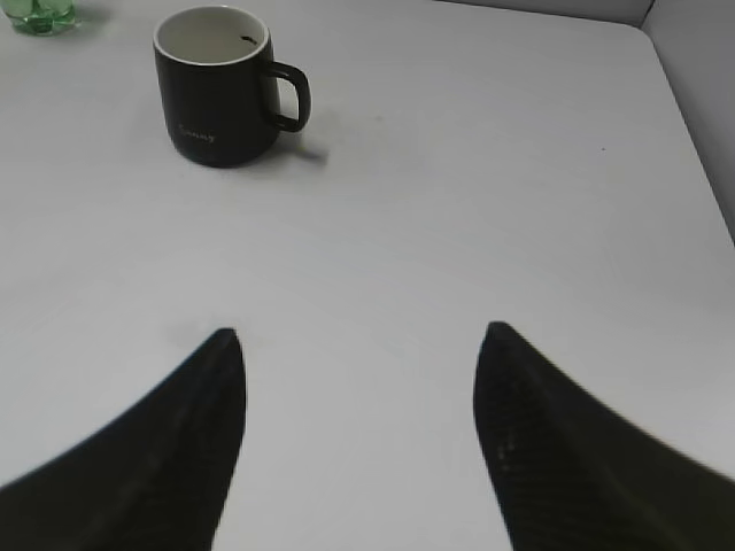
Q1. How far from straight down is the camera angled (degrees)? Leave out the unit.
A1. 36

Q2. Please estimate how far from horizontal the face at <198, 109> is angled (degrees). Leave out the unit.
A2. 87

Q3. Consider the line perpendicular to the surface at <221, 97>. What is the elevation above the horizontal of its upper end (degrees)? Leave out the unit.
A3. 4

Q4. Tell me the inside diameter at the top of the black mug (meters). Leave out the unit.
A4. 0.08

